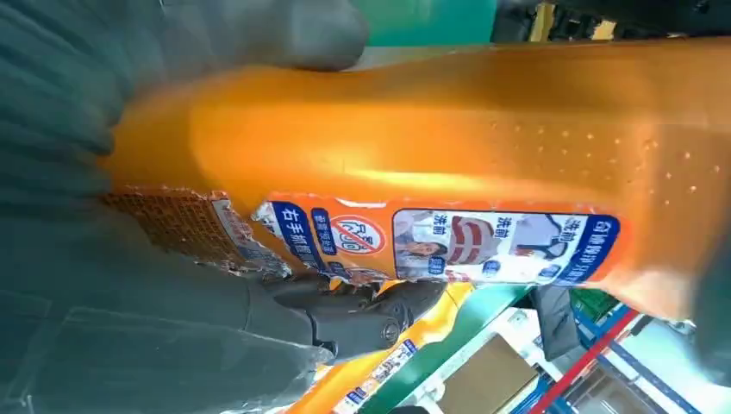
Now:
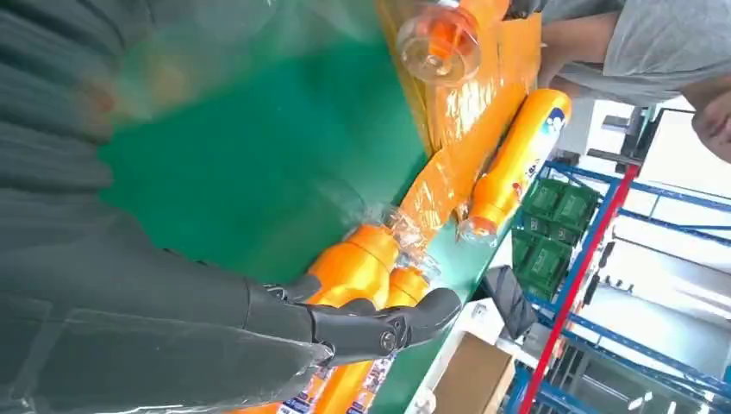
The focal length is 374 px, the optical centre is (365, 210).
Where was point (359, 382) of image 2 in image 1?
[367, 371]
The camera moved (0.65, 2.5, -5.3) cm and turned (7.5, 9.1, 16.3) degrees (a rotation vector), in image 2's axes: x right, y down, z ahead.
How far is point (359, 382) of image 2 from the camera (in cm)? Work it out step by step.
In image 1: (367, 371)
Lens distortion: small
With the camera's turn undone = (367, 371) rotated by (-7.5, -9.1, -16.3) degrees = (362, 434)
Parallax in y = 434 - 382 = 52 px
Pixels from centre = 434 - 210 = 224 px
Depth = (focal length × move down - pixels from centre × move ahead) / parallax = (374 × 2.5 - 224 × (-5.3)) / 52 = (935 - (-1187.2)) / 52 = 2122.2 / 52 = 40.8 cm
